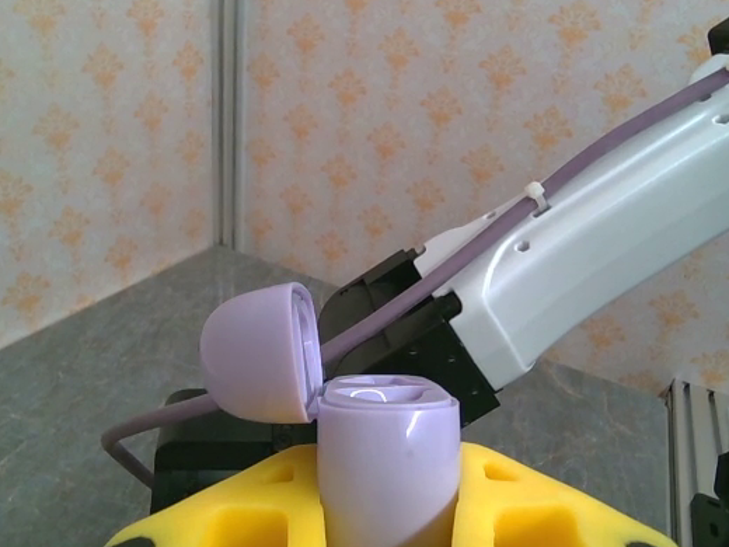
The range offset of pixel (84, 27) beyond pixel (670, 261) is 40.5 centimetres.
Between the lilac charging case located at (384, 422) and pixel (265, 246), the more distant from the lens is pixel (265, 246).
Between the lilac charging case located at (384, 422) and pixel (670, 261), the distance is 20.7 centimetres.
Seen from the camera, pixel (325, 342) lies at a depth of 23.9 centimetres.
